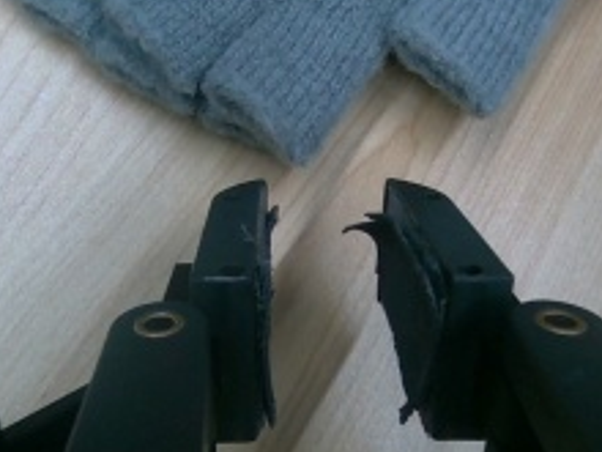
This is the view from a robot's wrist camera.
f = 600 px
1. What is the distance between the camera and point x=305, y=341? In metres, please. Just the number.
0.118
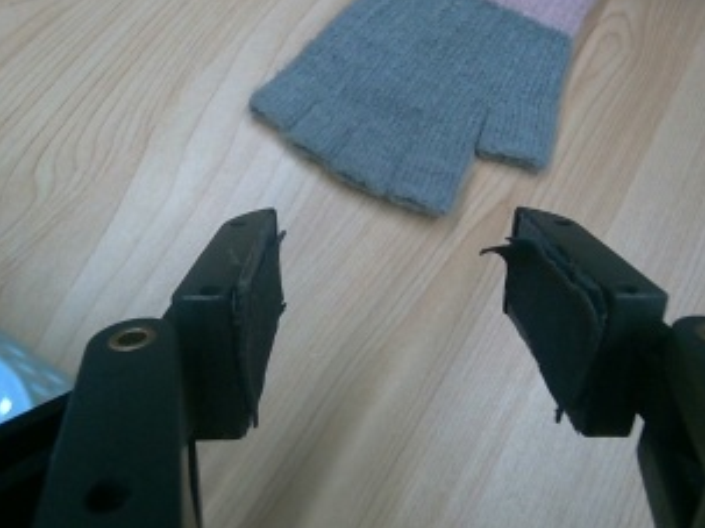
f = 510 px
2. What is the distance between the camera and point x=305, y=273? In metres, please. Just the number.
0.185
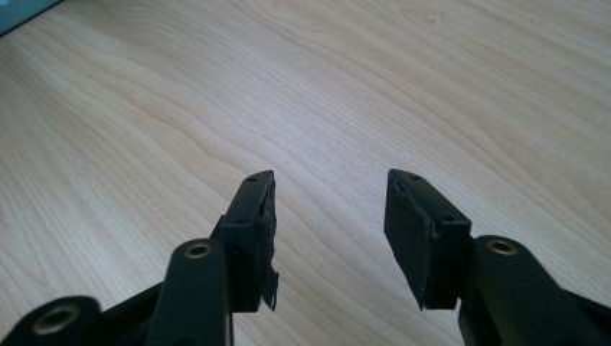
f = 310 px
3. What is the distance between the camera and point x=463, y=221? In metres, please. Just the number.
0.069
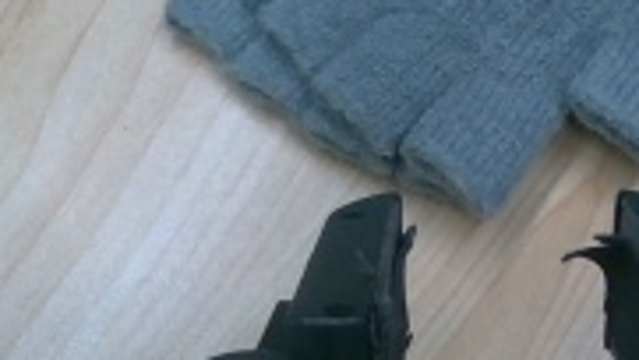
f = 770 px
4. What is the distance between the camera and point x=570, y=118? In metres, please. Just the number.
0.182
